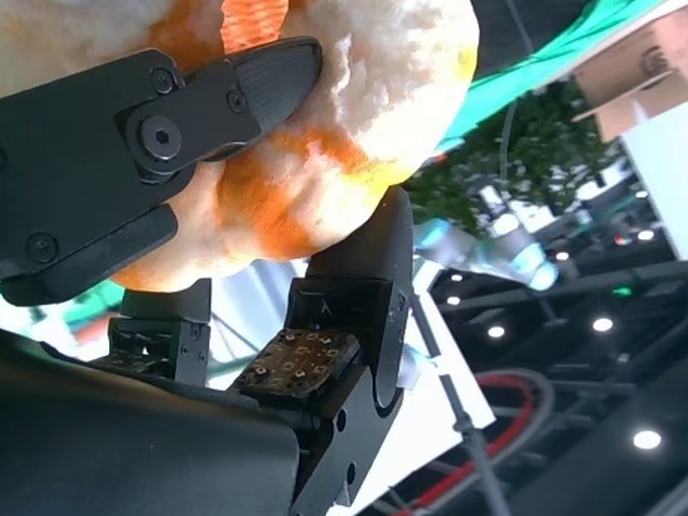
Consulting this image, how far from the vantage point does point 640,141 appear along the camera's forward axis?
285.4 centimetres

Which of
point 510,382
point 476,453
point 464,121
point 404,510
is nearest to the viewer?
point 476,453

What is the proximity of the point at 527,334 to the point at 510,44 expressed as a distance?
226.18 inches

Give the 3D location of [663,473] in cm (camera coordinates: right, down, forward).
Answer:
(201.0, 136.2, 370.6)

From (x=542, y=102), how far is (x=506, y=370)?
2625 millimetres

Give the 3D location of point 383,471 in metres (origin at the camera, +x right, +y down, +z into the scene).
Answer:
(0.164, 0.897, 2.411)

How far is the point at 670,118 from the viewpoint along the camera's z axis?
266.8 centimetres

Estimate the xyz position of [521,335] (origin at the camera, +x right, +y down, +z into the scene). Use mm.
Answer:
(1934, 859, 6462)

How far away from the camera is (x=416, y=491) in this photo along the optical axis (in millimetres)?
5534

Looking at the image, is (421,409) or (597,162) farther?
(597,162)

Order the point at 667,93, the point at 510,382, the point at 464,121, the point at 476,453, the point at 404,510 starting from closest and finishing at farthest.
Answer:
1. the point at 476,453
2. the point at 464,121
3. the point at 667,93
4. the point at 404,510
5. the point at 510,382

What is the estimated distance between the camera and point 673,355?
16.034ft

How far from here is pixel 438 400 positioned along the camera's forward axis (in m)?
2.45

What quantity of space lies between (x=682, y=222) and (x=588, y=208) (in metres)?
3.79

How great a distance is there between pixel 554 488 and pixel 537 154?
104.55 inches

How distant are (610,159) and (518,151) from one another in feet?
3.08

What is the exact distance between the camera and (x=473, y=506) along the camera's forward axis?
187.77 inches

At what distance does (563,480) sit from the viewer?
415.9 cm

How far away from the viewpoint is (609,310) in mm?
6158

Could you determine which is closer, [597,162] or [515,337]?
[597,162]

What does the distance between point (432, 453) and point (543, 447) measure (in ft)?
8.90

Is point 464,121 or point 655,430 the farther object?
point 655,430

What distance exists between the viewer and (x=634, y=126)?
8.683ft
